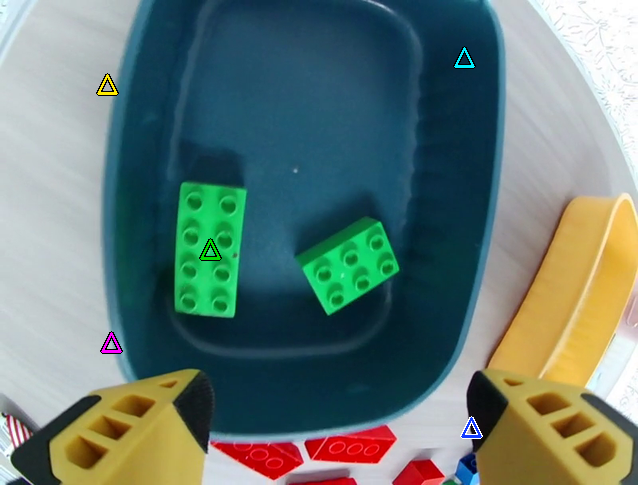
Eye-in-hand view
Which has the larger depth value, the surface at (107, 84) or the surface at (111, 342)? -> The surface at (111, 342).
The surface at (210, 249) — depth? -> Around 14.8cm.
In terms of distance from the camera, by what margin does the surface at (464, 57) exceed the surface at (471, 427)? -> 6.6cm more distance.
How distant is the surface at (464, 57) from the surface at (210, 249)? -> Around 16.6cm, point to point.
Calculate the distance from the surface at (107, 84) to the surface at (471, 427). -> Somewhere around 22.1cm.
